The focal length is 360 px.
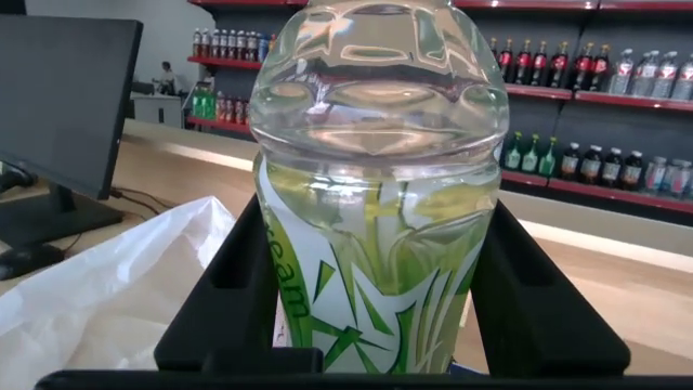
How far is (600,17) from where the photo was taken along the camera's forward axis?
1.53m

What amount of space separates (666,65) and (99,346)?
6.637 ft

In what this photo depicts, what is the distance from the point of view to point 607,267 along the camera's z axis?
41.3cm

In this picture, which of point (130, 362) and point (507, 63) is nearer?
point (130, 362)

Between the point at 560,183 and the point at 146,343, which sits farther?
the point at 560,183

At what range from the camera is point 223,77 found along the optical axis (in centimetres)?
226.7

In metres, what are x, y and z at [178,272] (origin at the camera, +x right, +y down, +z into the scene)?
(-0.180, 0.084, 0.380)

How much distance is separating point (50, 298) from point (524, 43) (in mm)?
1921

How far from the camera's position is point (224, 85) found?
2.28 meters

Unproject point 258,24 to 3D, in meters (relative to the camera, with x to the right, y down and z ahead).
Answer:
(-0.516, -1.018, 2.096)

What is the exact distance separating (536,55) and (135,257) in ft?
5.98

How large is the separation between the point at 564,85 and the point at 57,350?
6.378 ft

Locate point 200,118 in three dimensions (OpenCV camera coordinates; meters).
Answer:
(-0.892, -0.474, 2.183)

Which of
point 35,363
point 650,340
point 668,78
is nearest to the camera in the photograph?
point 35,363

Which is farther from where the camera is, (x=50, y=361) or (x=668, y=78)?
(x=668, y=78)

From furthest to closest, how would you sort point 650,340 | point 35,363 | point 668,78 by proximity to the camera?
point 668,78 > point 650,340 > point 35,363

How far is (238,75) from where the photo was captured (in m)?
2.21

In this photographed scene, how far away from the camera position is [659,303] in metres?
0.40

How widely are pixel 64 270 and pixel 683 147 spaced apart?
215.0 cm

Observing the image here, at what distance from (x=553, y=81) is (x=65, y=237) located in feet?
6.13

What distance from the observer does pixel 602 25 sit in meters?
1.55

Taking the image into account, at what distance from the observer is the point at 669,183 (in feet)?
4.78

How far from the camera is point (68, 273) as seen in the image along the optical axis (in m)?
0.31
